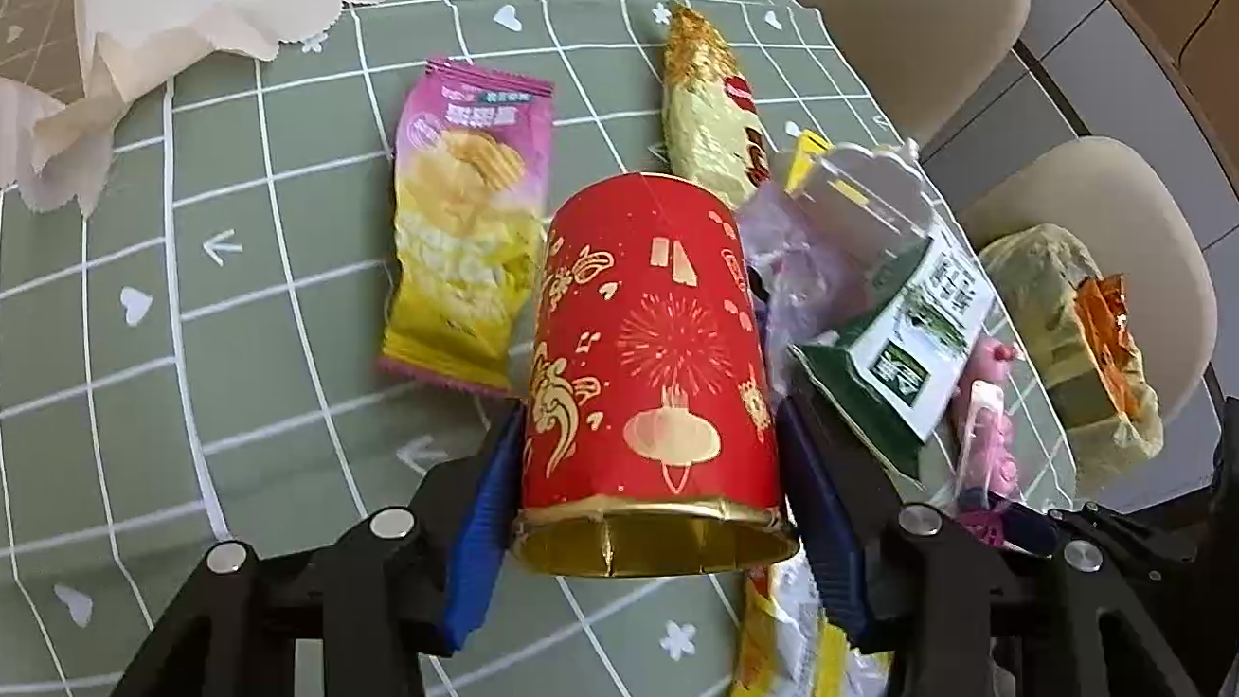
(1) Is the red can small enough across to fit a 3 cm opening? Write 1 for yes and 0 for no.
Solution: 0
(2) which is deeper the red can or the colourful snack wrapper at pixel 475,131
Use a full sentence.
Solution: Of the red can and the colourful snack wrapper at pixel 475,131, the one with the larger depth is the colourful snack wrapper.
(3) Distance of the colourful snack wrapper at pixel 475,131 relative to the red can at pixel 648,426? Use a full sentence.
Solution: The estimated distance from the colourful snack wrapper at pixel 475,131 to the red can at pixel 648,426 is 15.8 cm.
